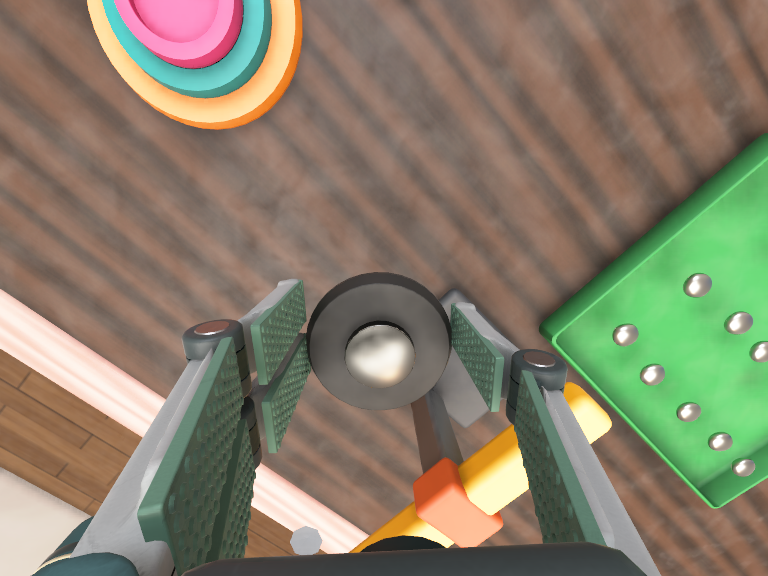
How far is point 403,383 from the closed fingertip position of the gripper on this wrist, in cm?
3.6

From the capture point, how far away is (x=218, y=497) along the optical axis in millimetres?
77

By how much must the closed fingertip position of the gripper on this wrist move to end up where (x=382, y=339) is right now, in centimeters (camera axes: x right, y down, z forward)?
(0.2, 0.0, -0.1)

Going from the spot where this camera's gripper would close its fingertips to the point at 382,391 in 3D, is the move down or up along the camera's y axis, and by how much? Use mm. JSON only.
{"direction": "down", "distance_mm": 34}

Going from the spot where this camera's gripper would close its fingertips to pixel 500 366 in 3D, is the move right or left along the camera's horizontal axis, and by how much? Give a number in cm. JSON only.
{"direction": "right", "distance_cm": 4.9}

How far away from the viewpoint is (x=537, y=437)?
0.092 m

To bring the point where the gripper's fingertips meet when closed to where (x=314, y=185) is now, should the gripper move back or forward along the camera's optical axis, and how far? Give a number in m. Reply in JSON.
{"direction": "forward", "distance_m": 0.149}

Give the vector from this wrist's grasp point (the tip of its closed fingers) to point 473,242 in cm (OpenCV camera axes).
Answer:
(10.0, -7.8, 17.1)

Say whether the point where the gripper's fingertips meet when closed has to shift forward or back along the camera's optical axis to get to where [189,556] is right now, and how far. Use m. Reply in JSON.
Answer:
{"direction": "back", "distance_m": 0.117}

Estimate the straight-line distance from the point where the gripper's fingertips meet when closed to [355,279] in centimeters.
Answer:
3.7

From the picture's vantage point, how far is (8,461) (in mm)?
1310

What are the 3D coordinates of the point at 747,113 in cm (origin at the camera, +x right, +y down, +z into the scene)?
(36.4, -17.5, 31.5)

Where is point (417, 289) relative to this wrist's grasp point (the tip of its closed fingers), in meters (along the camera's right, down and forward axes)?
(0.021, -0.028, 0.005)

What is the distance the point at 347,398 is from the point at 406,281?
81mm

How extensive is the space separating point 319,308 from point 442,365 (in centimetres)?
8.1

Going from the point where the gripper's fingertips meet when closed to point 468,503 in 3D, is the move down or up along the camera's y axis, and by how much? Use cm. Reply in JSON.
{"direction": "down", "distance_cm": 12.7}

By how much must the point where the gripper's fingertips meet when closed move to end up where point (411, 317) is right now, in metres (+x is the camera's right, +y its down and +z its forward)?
(0.018, -0.012, 0.005)

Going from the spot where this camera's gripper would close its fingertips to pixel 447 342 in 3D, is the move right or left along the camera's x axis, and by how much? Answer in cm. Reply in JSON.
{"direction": "right", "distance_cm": 4.0}

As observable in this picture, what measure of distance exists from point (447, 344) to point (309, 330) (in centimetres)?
8.1

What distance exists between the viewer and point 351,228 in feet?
1.102
